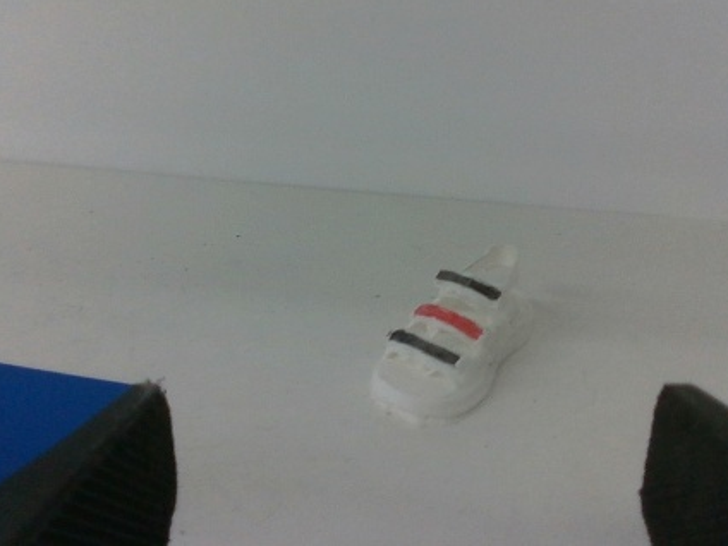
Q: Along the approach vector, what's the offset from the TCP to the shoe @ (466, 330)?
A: 0.267 m or so.
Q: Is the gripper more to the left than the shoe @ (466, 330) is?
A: yes
